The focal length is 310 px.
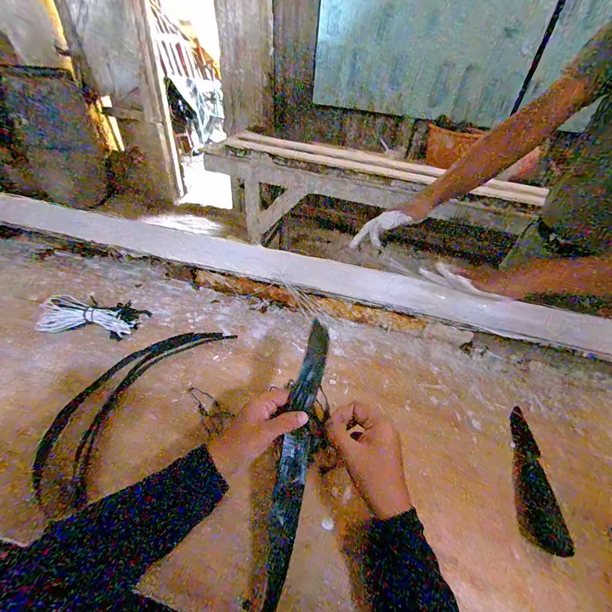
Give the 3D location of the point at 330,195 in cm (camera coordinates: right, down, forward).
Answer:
(11.3, -50.3, 140.6)

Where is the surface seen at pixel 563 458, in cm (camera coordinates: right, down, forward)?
(35.7, 21.2, 42.7)

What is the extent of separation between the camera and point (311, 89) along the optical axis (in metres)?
2.09

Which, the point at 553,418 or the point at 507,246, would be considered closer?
the point at 553,418

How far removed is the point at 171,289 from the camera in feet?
2.10

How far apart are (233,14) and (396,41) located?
0.98 metres

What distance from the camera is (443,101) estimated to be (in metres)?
1.94

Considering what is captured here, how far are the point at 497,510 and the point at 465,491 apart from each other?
1.51 inches

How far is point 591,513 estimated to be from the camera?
0.36 metres

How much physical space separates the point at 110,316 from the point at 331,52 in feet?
7.20

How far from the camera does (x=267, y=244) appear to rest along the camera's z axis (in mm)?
1593

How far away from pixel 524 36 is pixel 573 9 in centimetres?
20.7

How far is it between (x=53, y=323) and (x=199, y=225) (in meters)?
2.33

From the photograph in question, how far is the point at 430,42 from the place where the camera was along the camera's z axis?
5.855ft

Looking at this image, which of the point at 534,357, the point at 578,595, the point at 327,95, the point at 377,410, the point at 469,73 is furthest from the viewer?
the point at 327,95

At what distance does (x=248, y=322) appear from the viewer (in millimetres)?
585

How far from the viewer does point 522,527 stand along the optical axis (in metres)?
0.36

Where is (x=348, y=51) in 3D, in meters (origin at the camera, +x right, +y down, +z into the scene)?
(0.262, -1.578, 1.906)

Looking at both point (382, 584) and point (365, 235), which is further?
point (365, 235)

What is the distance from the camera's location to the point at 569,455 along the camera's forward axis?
0.43m

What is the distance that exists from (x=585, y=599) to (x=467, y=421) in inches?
8.04

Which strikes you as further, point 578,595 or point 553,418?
point 553,418

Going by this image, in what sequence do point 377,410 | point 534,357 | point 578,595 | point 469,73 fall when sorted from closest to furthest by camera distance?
point 578,595
point 377,410
point 534,357
point 469,73
